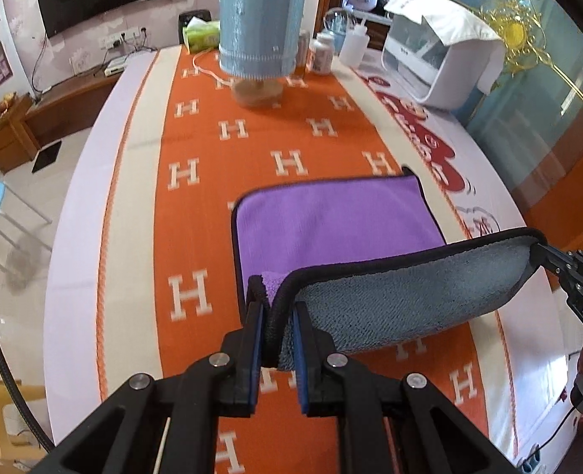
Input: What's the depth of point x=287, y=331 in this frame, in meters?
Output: That's 0.11 m.
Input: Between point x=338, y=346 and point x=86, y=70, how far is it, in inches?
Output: About 95 in apart.
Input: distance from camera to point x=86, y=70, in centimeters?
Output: About 123 cm from the camera.
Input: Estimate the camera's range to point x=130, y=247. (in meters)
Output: I'd say 0.27 m.
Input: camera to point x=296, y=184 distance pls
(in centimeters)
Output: 34 cm.
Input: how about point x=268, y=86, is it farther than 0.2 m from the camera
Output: yes
